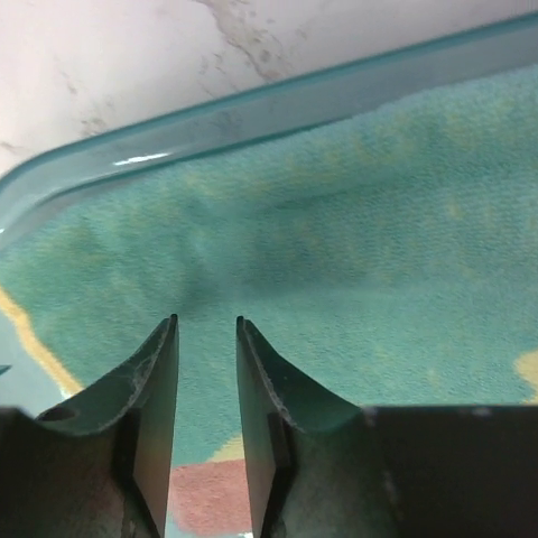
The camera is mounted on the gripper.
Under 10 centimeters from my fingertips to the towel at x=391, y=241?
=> Yep
